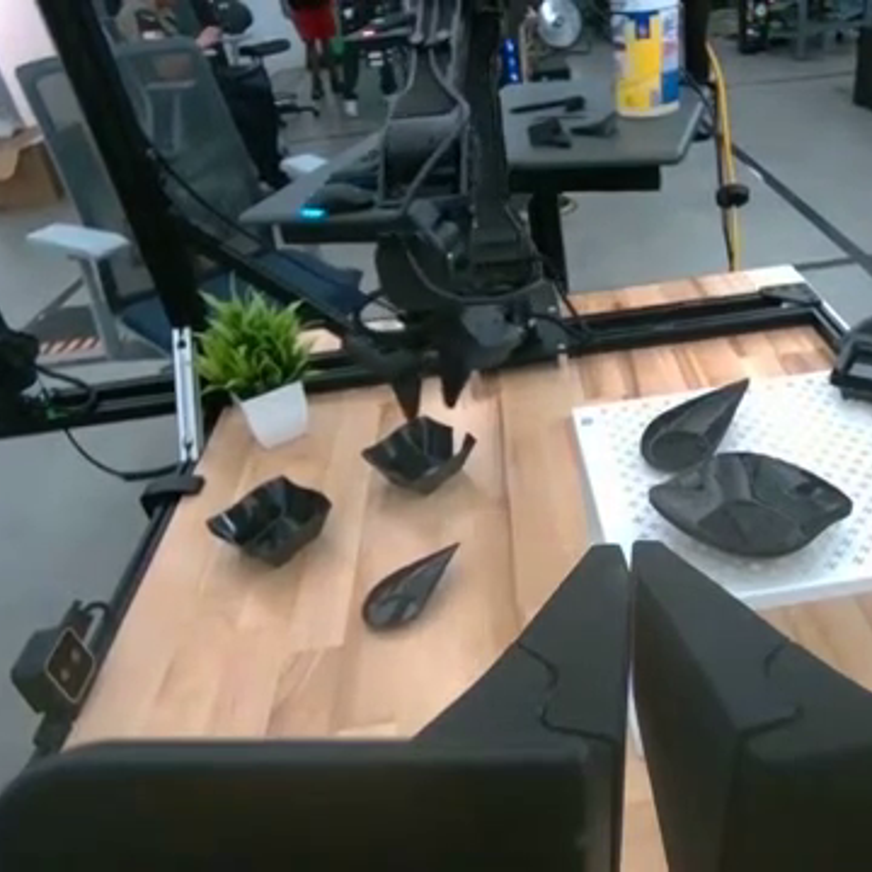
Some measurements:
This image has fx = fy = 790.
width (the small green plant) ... 10.6 cm
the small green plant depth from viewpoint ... 78.7 cm
